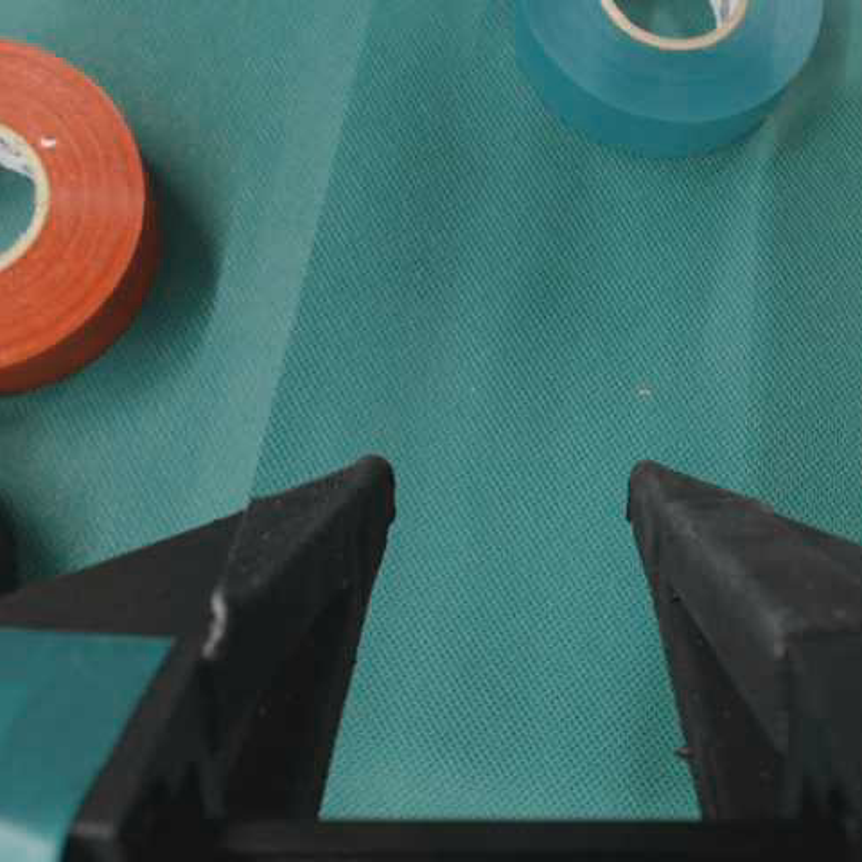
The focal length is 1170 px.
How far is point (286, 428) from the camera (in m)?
0.251
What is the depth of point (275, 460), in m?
0.249
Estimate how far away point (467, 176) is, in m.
0.269
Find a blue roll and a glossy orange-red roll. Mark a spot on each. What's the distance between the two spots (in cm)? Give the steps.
Blue roll: at (649, 97), depth ≈ 25.9 cm
Glossy orange-red roll: at (54, 300), depth ≈ 23.2 cm
Gap across the image ≈ 13.0 cm
Depth gap = 25.9 - 23.2 = 2.7 cm
Straight-line distance = √(gap across the image² + depth gap²) = √(13.0² + 2.7²) = 13.3 cm
